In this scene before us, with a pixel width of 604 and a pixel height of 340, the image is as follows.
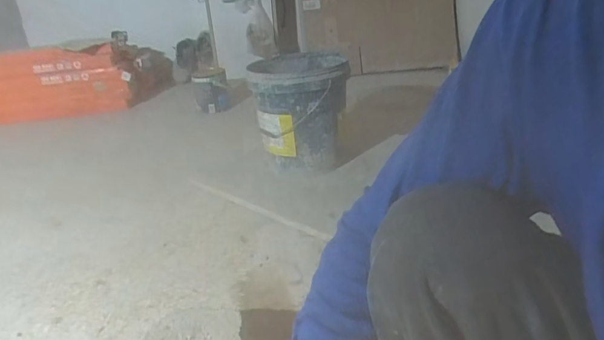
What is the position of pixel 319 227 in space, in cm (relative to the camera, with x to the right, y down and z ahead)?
(4.6, 14.8, 105.5)

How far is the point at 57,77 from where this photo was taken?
1.967m

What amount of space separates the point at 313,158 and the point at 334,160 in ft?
0.258

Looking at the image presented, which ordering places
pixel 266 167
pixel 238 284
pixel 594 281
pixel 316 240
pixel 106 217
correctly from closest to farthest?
pixel 594 281
pixel 238 284
pixel 316 240
pixel 106 217
pixel 266 167

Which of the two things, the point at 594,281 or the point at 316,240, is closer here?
the point at 594,281

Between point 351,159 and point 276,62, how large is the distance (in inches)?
15.90

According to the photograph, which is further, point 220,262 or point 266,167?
point 266,167

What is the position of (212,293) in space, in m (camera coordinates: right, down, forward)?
(-0.192, 0.266, 0.887)

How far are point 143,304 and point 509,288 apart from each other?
808 millimetres

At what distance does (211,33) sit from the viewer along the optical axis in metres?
2.293

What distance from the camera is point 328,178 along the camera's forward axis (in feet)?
4.347

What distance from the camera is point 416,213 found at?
0.949ft

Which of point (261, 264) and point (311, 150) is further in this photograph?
point (311, 150)

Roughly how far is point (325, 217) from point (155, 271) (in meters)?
0.436

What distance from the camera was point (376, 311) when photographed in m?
0.342

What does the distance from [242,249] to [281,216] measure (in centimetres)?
14.6

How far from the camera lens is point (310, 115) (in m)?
1.214

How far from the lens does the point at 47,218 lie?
1.185 meters

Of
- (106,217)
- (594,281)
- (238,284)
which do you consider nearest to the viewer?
(594,281)

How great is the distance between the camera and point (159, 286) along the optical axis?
0.930 meters

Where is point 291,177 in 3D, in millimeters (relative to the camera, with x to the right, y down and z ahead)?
(-33, 23, 1271)

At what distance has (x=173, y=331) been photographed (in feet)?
2.206

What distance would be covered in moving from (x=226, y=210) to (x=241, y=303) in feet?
1.235
